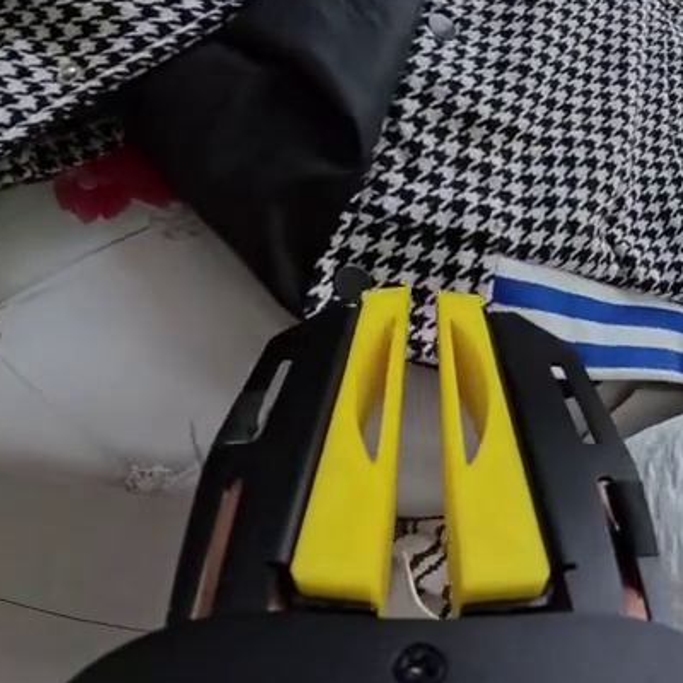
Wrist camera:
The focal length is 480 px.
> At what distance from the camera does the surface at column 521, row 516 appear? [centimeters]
Roughly 6.9 centimeters
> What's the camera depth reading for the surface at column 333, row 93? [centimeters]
Roughly 15.7 centimeters
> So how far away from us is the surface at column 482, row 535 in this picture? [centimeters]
Roughly 6.7 centimeters
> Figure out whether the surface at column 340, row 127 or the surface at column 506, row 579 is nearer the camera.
The surface at column 506, row 579
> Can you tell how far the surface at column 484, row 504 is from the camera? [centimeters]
Roughly 7.1 centimeters
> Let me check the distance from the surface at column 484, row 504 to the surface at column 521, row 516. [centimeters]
Roughly 0.6 centimeters
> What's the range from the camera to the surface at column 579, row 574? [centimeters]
Roughly 5.9 centimeters
